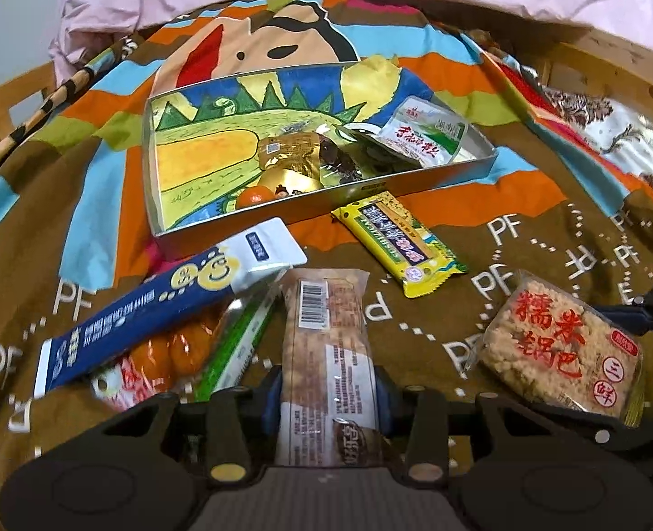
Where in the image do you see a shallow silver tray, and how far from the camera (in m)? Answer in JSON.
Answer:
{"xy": [443, 171], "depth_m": 0.310}

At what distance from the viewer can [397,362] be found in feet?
0.568

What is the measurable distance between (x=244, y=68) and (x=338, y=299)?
0.399m

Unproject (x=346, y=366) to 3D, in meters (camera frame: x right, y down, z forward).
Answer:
(0.008, 0.040, 0.131)

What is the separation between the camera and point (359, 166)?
33.3 centimetres

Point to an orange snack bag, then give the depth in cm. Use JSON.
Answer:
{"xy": [175, 357], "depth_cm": 15.6}

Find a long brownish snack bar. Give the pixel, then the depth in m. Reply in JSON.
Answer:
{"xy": [325, 341], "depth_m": 0.142}

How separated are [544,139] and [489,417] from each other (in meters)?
0.451

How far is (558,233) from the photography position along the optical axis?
9.84 inches

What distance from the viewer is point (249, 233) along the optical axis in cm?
17.7

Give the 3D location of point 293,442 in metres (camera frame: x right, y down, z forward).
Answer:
(-0.011, 0.060, 0.102)

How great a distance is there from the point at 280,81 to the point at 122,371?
1.331 feet

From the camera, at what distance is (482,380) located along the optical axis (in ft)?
0.534

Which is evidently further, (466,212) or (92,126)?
(92,126)

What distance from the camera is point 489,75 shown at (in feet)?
1.512

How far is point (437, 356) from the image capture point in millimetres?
177

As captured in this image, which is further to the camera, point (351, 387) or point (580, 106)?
point (580, 106)

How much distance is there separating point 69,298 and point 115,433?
0.168 meters

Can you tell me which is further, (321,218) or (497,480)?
(321,218)

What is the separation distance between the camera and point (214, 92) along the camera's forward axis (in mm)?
382

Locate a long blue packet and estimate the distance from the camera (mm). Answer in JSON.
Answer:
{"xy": [143, 315], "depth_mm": 150}

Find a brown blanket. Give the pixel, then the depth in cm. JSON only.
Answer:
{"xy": [529, 260], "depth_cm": 23.5}

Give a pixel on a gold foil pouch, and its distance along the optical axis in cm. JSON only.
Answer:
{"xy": [291, 153], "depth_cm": 32.1}
